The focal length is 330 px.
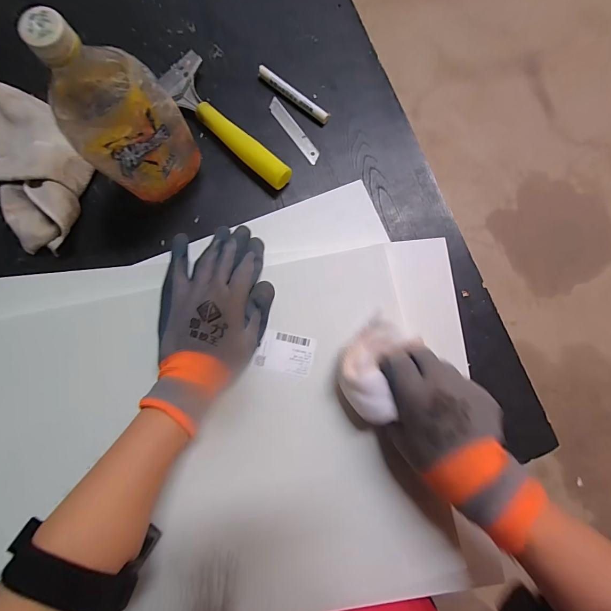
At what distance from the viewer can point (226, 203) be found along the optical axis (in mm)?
424

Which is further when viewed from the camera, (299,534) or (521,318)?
(521,318)

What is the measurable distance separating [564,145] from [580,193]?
213mm

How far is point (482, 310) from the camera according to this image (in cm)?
41.6

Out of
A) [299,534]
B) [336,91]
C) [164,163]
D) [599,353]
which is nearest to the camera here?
[299,534]

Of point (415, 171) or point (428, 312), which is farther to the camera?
point (415, 171)

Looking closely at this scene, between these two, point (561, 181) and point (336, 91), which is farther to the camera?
point (561, 181)

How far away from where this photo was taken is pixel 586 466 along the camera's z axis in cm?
121.7

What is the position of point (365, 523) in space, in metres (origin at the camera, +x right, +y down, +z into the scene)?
(0.058, 0.211, 0.319)

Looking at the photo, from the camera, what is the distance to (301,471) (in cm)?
33.2

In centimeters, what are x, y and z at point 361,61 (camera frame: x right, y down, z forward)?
(7.7, -33.1, 46.4)

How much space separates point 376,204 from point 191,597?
0.46 metres

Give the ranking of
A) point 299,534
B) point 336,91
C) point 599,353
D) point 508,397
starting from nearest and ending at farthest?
1. point 299,534
2. point 508,397
3. point 336,91
4. point 599,353

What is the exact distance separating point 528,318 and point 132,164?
55.50 inches

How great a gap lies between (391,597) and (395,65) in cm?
160.9

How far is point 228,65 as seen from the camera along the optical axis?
0.45 meters

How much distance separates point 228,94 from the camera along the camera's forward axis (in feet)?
1.45

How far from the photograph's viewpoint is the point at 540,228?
1332 millimetres

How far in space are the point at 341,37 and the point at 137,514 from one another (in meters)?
0.59

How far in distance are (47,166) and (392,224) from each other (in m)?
0.40

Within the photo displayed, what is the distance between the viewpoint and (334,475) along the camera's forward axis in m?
0.33

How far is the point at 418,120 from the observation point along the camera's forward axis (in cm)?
137.1

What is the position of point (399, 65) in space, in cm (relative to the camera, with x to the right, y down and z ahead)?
(37.0, -93.8, 134.0)
